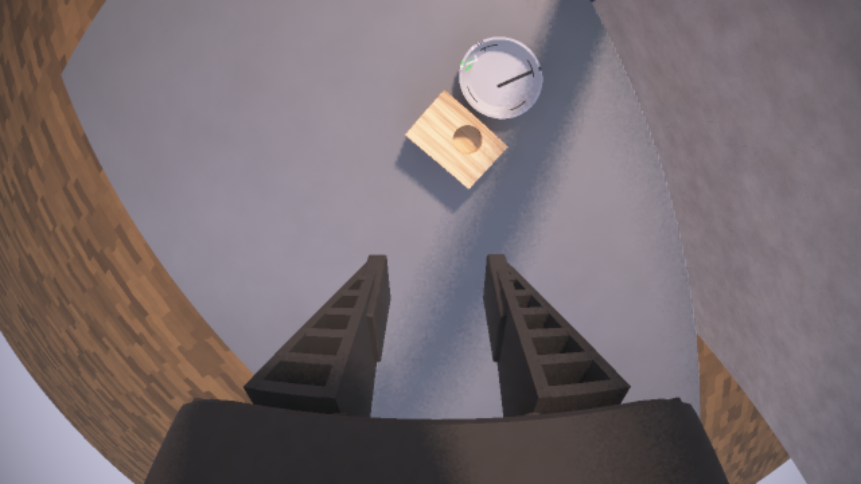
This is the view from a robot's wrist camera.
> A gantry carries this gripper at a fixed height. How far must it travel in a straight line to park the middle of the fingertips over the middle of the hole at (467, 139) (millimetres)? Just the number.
36
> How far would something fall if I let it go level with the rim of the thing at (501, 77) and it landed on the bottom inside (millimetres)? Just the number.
10
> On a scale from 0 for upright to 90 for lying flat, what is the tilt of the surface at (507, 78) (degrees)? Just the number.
90
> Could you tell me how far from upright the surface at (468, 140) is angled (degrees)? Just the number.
90
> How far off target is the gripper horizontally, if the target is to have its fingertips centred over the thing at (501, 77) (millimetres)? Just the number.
95
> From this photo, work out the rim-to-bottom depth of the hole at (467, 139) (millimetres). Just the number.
12
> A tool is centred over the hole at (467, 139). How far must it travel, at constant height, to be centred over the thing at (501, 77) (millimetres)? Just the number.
60
